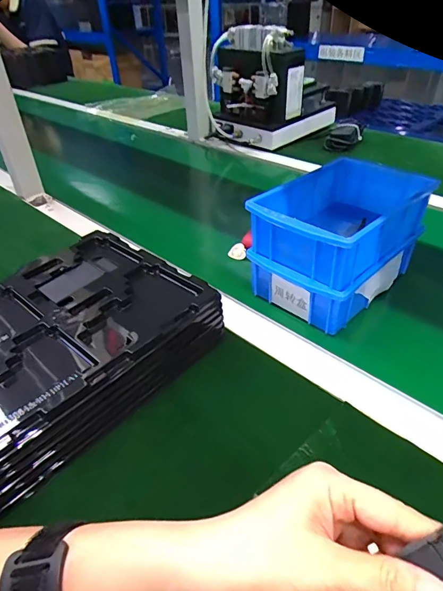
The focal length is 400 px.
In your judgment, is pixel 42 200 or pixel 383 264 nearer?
pixel 383 264

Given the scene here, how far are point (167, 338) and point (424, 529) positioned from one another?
0.244 metres

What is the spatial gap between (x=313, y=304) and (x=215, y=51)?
28.76 inches

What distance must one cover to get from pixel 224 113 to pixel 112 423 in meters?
0.819

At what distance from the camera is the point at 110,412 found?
35.4 cm

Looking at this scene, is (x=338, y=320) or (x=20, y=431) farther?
(x=338, y=320)

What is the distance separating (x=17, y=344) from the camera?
1.210 ft

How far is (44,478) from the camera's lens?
322 mm

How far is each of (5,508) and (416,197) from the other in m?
0.484

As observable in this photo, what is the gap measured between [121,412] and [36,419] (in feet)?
0.262

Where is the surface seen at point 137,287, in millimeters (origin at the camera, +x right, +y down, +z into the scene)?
(-96, -9, 462)

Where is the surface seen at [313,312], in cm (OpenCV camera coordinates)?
(10.2, 1.9, 44.8)

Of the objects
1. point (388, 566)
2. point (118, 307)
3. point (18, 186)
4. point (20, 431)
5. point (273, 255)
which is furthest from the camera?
point (18, 186)

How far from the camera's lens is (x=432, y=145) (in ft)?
2.810

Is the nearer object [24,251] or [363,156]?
[24,251]

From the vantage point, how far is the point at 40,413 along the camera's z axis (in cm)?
30.6

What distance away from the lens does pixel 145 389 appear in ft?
1.242

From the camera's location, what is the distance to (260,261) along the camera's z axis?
47.2 centimetres

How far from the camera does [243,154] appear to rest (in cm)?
92.9

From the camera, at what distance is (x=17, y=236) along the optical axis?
0.538m

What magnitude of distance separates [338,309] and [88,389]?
256 millimetres

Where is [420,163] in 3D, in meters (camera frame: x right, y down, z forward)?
(0.402, -0.266, 0.814)

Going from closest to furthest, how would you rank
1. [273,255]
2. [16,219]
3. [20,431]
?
1. [20,431]
2. [273,255]
3. [16,219]
